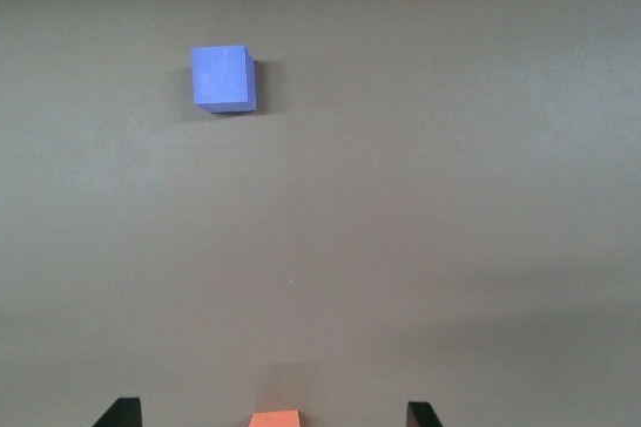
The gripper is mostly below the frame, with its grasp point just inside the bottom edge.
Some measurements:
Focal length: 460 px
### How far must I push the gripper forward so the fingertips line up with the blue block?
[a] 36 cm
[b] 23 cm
[a] 36 cm

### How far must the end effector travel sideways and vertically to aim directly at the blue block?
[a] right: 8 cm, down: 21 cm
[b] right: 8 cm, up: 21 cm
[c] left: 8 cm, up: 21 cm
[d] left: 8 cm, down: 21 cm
[c] left: 8 cm, up: 21 cm

